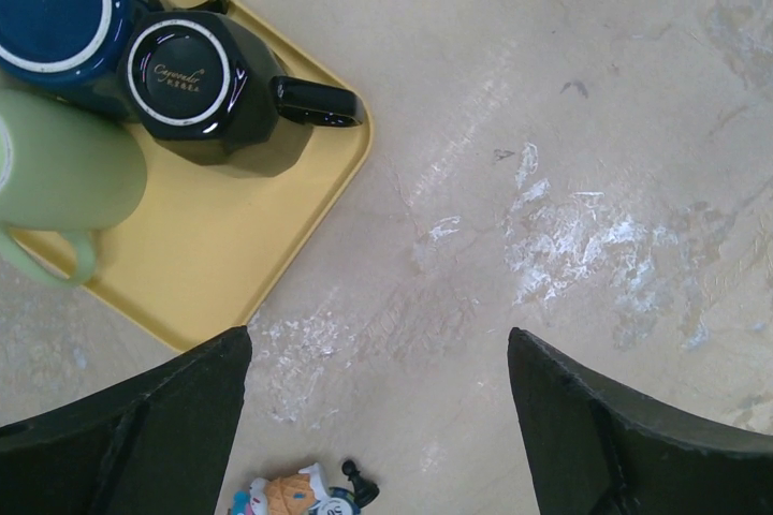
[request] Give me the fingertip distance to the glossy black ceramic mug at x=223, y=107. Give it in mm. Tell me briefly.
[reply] Close to 137 mm.
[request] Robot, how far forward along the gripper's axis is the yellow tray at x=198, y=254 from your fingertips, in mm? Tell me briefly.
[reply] Approximately 142 mm.
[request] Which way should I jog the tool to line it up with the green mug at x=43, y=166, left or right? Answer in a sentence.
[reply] For the green mug at x=43, y=166, it's left.
